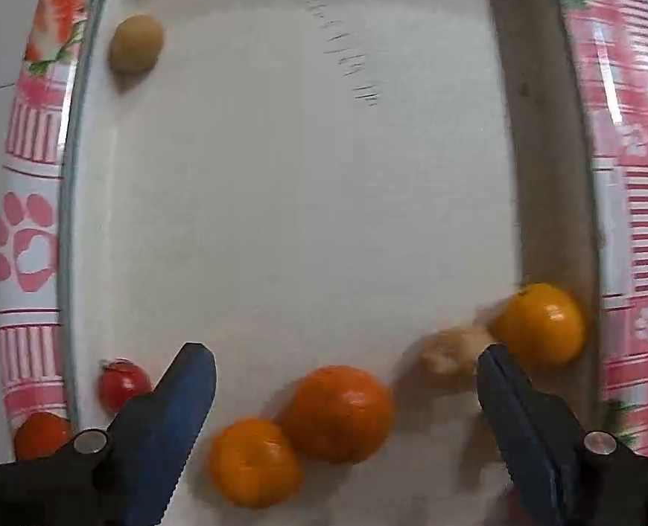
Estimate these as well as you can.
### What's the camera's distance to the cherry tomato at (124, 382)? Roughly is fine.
17 centimetres.

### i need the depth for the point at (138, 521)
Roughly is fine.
7 centimetres.

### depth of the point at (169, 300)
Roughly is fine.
19 centimetres.

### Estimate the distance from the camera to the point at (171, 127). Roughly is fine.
20 centimetres.

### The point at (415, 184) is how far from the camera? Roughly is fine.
19 centimetres.

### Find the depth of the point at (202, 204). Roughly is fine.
19 centimetres.

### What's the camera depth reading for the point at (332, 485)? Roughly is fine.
19 centimetres.

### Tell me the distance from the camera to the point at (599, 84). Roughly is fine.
19 centimetres.

